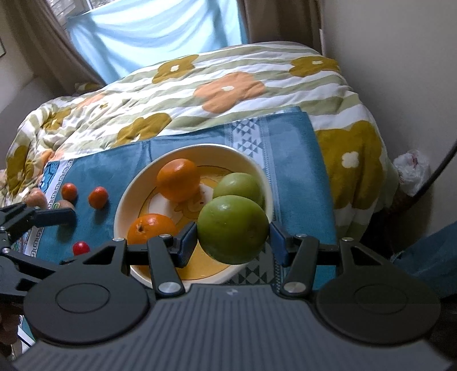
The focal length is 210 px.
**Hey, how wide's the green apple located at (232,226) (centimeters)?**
4.5 cm

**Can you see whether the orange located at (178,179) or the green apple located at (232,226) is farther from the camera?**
the orange

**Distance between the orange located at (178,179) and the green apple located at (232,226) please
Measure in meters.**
0.147 m

